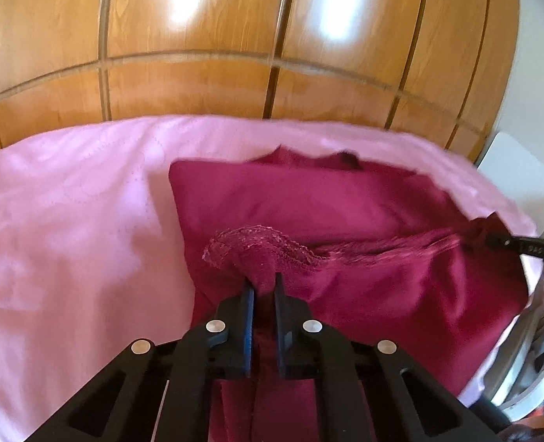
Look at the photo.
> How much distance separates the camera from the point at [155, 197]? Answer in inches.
~9.4 inches
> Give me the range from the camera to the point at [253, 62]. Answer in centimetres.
~46.3 centimetres
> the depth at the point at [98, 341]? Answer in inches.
~4.8 inches
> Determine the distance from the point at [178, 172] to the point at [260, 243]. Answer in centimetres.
~13.2 centimetres
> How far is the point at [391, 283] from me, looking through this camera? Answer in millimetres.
~184 millimetres
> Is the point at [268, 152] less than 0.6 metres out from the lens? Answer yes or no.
yes
